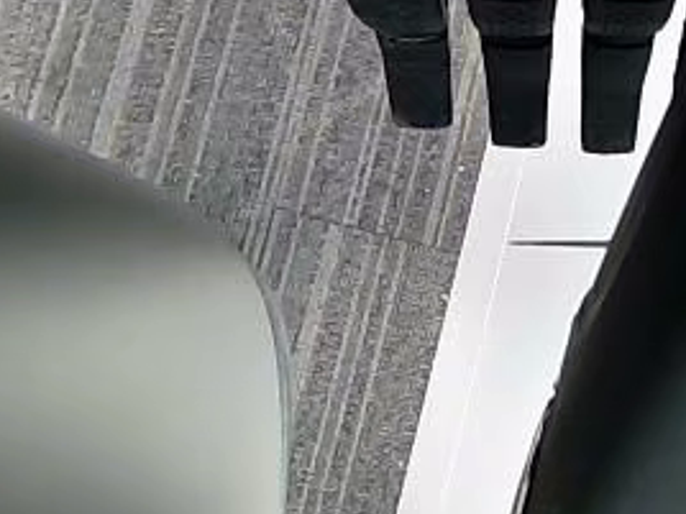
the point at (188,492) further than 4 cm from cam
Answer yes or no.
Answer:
Yes
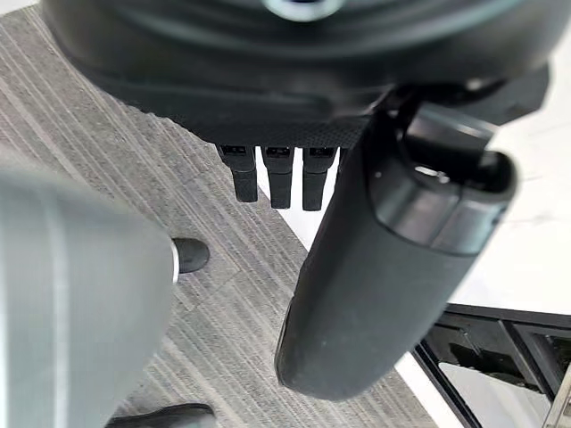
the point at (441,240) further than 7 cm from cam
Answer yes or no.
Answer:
No
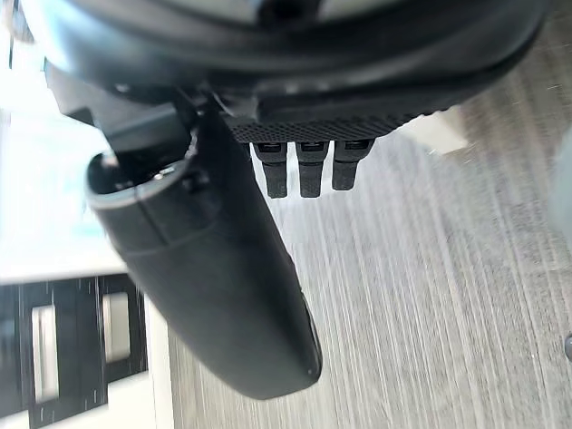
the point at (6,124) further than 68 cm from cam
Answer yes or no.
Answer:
Yes
